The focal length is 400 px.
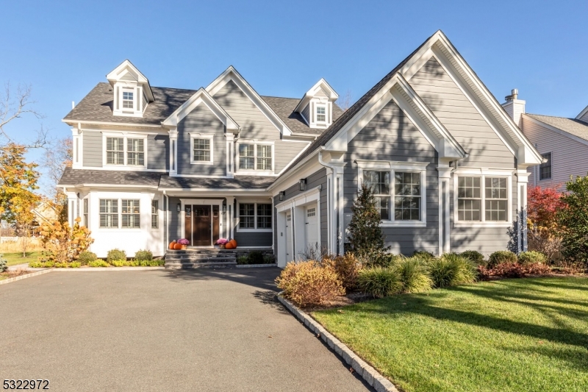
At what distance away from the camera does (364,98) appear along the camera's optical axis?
13.5 metres

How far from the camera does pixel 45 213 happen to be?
131ft

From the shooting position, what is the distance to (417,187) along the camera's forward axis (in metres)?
12.1

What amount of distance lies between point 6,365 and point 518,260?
12515 millimetres

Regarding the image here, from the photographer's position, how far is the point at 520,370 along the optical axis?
4.44 metres

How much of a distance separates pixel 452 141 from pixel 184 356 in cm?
984

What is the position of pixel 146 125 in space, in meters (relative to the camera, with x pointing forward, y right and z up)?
(19.67, -7.33, 3.51)

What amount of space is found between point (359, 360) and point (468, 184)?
31.9ft

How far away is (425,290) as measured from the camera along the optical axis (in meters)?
9.02

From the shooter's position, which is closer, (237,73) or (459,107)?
(459,107)

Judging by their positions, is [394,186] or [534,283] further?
[394,186]

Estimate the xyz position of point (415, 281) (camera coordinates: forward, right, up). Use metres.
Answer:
(9.07, 2.79, -1.95)

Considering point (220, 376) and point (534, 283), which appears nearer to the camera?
point (220, 376)

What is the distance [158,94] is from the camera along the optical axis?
23.0 metres

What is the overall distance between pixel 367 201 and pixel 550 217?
10375 millimetres

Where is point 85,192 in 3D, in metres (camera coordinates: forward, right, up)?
(18.69, -9.84, 0.17)

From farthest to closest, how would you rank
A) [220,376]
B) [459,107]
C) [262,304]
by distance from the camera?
[459,107] → [262,304] → [220,376]

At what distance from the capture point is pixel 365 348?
17.5 feet

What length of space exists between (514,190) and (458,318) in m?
8.43

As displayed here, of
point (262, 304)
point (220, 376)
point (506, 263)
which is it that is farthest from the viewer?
point (506, 263)

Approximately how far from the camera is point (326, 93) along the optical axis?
2291 centimetres

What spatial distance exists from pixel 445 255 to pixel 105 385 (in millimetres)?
9307

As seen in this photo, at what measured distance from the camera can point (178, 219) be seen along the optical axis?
1970 cm
